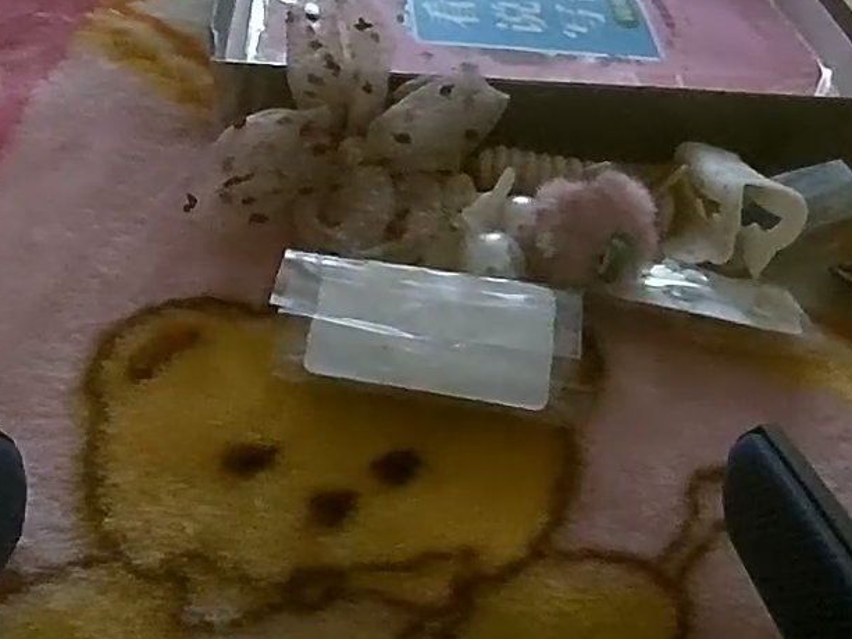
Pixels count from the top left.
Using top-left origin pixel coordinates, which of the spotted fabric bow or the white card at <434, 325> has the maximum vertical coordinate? the white card
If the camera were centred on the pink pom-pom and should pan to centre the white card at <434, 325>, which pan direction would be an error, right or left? right
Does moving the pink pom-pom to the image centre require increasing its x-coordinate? no
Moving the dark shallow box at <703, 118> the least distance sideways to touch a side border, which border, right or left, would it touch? right
